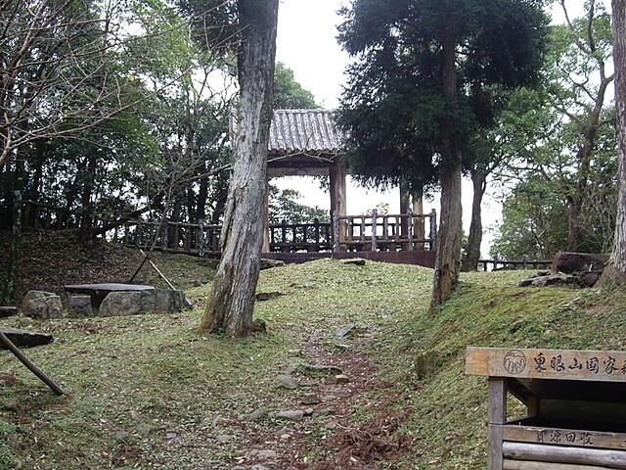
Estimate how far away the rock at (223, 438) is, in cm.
637.5
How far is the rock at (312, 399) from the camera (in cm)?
737.1
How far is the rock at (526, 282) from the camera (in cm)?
925.8
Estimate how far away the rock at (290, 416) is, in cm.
685.9
